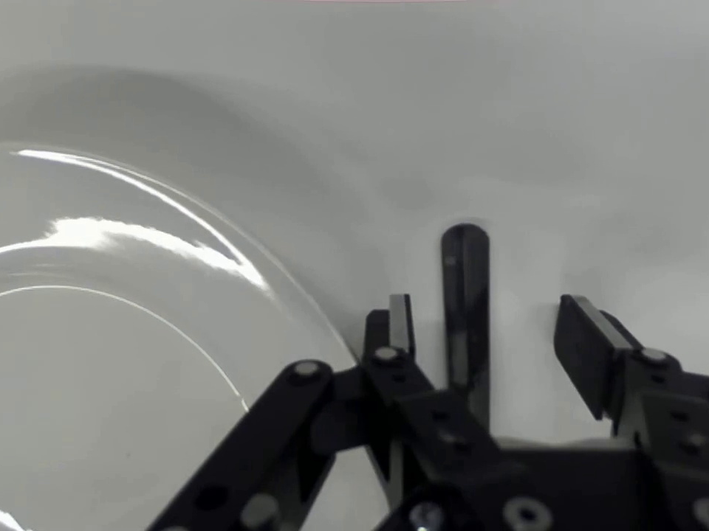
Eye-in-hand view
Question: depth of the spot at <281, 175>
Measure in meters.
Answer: 0.177 m or so.

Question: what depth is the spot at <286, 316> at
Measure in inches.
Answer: About 6.9 in from the camera.

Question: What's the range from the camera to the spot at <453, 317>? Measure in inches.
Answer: Roughly 6.7 in.

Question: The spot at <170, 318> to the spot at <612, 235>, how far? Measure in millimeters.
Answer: Close to 155 mm.

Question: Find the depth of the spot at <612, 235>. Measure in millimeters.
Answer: About 158 mm.

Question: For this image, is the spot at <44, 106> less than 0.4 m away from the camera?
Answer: yes

